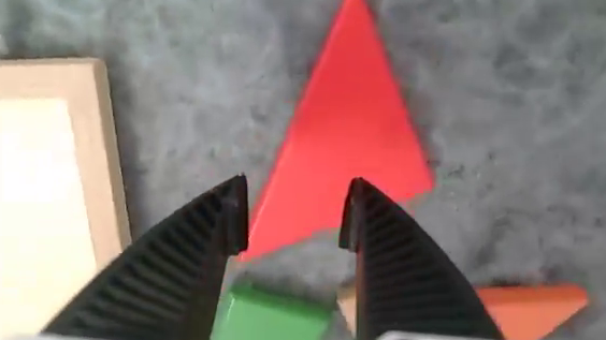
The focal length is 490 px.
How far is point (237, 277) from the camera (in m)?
0.171
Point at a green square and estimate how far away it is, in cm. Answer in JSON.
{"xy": [268, 325], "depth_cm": 16.6}
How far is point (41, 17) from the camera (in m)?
0.146
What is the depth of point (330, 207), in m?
0.161
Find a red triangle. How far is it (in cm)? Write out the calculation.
Pixel: (347, 128)
Opposite edges: (292, 120), (431, 177)
Size in the image = sqrt((431 - 292)**2 + (177 - 120)**2) = 150 px
Physical size ~ 4.8 cm
Depth = focal length * physical size / size in the image = 490 * 4.8 / 150 = 15.7 cm
